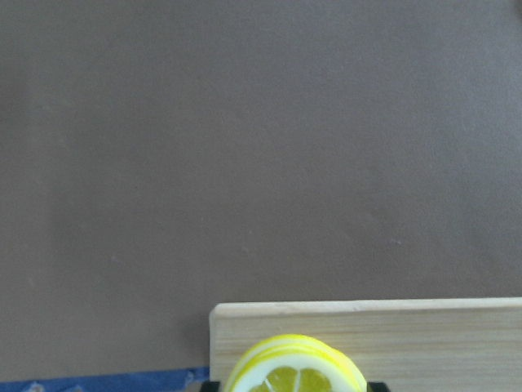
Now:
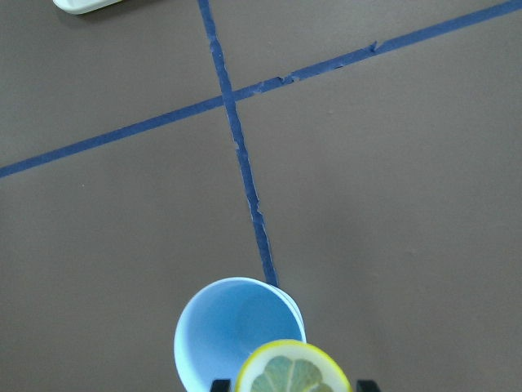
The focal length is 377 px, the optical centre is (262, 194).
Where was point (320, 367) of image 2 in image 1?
moved
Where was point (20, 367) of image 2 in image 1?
out of view
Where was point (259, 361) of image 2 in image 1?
moved
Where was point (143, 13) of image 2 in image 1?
out of view
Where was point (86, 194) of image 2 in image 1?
out of view
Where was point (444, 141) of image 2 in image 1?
out of view
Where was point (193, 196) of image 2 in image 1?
out of view
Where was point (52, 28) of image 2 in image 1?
out of view
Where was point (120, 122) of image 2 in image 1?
out of view
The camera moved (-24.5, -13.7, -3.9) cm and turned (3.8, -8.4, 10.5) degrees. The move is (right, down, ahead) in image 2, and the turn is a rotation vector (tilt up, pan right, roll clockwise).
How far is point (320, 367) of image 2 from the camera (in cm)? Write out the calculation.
In image 1: it moved, so can't triangulate
Estimated depth ≈ 14.8 cm
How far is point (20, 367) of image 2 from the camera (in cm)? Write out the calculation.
In image 1: out of view, so can't triangulate
Estimated depth ≈ 32.8 cm
